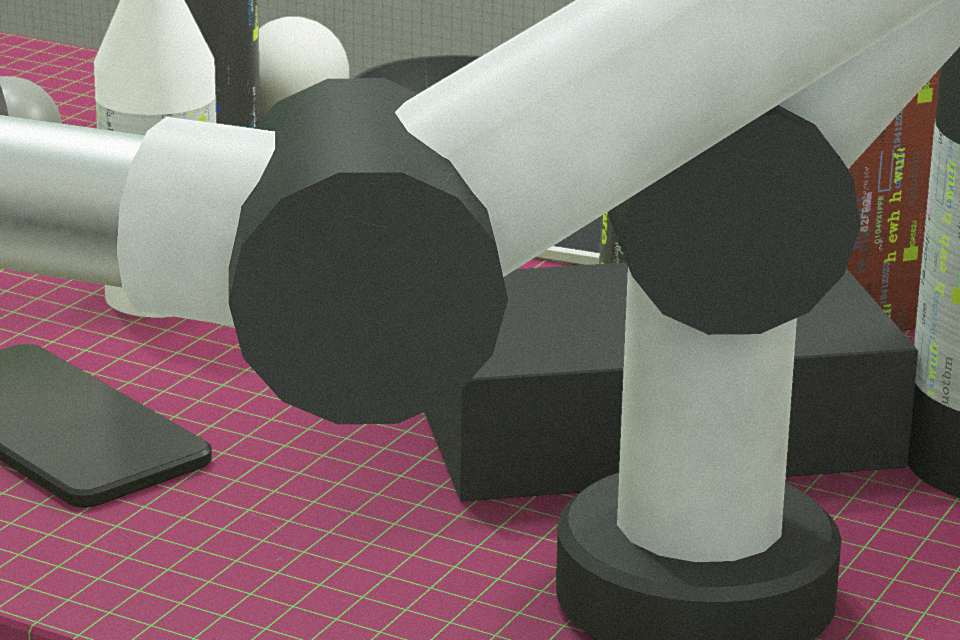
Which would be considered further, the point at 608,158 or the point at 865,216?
the point at 865,216

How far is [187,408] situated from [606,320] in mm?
198

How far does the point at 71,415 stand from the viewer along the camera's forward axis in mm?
1103

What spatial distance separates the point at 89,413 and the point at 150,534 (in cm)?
10.5

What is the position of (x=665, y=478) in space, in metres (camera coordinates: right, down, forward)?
(0.069, 0.059, 0.924)

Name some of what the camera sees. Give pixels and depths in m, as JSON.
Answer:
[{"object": "phone", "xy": [85, 432], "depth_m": 1.088}]

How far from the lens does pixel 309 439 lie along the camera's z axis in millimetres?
1103

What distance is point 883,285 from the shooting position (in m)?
1.21

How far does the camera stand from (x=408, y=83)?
58.61 inches

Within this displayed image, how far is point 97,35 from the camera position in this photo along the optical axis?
1.96 meters

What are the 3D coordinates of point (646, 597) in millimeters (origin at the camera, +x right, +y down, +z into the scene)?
(62, 103, 919)

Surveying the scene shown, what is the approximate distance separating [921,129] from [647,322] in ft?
1.07

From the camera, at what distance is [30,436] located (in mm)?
1083

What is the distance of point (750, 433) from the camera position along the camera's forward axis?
915 millimetres

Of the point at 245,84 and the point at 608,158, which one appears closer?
the point at 608,158

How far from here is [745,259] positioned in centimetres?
87.0

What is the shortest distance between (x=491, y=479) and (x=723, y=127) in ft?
0.93

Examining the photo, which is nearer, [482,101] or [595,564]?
[482,101]
